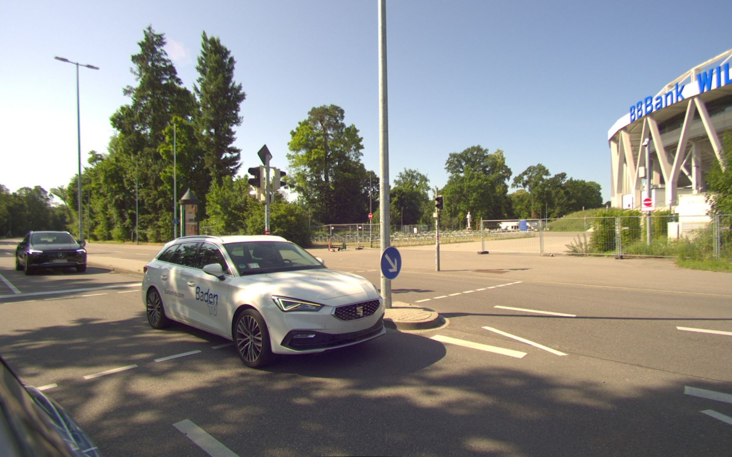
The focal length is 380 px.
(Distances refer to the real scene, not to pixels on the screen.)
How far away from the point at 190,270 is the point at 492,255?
19.7m

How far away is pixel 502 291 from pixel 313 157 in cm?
4986

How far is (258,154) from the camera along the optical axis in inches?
387

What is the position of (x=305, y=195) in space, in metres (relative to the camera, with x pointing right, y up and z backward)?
(-8.74, 4.94, -60.32)

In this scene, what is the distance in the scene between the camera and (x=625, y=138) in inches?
3097

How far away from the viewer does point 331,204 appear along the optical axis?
63.8 metres

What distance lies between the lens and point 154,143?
53602mm

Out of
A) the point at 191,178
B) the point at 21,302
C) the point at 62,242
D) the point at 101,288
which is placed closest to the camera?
the point at 21,302

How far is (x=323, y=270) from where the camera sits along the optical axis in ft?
17.7

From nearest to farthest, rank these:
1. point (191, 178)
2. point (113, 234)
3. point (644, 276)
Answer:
point (644, 276), point (191, 178), point (113, 234)

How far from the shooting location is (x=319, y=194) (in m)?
64.0

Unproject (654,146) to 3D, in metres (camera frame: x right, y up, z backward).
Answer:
(59.62, 15.84, -77.12)

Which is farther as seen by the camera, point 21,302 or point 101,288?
point 101,288

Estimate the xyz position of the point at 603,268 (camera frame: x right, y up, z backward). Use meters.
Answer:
(9.55, -1.58, -14.96)

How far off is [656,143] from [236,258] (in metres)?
83.3

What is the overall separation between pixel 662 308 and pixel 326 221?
178 feet

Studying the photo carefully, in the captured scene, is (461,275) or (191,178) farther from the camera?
(191,178)

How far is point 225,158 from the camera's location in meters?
44.9

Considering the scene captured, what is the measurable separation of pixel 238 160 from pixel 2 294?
3793 centimetres

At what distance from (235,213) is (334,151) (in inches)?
1145

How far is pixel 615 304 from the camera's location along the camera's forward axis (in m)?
8.11

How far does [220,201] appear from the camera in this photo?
37.1 m
